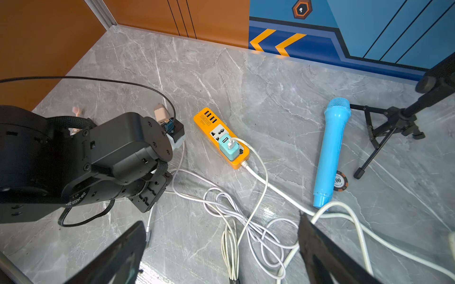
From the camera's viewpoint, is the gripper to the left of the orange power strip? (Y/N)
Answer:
N
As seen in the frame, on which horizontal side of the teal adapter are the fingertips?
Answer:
left
